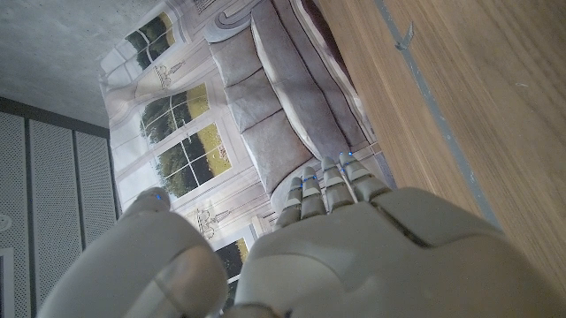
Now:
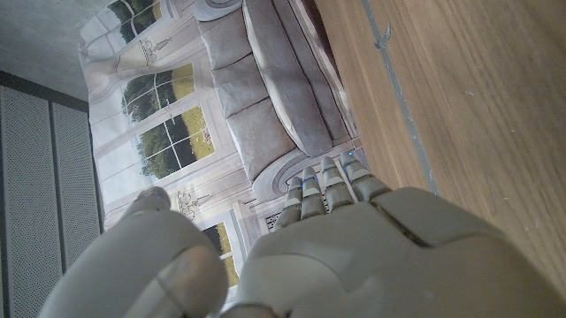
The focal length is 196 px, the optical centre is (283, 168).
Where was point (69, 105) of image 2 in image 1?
[91, 133]
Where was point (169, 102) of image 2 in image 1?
[185, 121]
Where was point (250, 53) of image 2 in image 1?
[261, 68]
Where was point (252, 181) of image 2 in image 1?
[270, 194]
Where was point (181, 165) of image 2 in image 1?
[199, 183]
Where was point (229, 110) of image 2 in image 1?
[243, 125]
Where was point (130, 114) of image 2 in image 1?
[148, 136]
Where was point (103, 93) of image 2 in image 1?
[122, 118]
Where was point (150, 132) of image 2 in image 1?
[168, 152]
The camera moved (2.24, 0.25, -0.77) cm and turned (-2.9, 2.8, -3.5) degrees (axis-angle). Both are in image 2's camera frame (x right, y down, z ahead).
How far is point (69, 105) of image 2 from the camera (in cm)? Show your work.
Match in image 1: (91, 133)
Lens distortion: small
Without the rotation = (91, 133) rotated by (2.9, -2.8, 3.5) degrees = (72, 108)
Shift in x = 72 - 69 = 3 px, too small to triangulate
Depth ≈ 122.4 cm
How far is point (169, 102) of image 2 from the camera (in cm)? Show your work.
Match in image 1: (185, 121)
Lens distortion: small
Without the rotation = (185, 121) rotated by (2.9, -2.8, 3.5) degrees = (175, 103)
Shift in x = 175 - 169 = 6 px, too small to triangulate
Depth ≈ 61.9 cm
